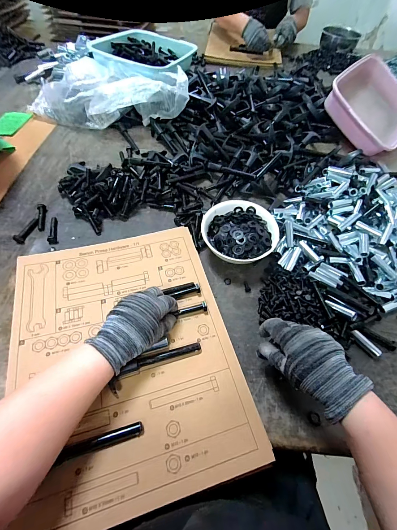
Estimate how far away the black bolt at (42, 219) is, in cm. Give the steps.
Endpoints: (41, 204), (42, 231)
Physical span ≈ 5.5 cm
Apparent span = √((42 - 41)² + (231 - 204)²) = 27 px
Focal length ≈ 260 px
Depth = focal length · physical span / apparent span = 260 · 5.5 / 27 = 53.0 cm
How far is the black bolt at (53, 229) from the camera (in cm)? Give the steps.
Endpoints: (52, 217), (52, 245)
Physical span ≈ 5.4 cm
Apparent span = 245 - 217 = 28 px
Depth = focal length · physical span / apparent span = 260 · 5.4 / 28 = 50.1 cm
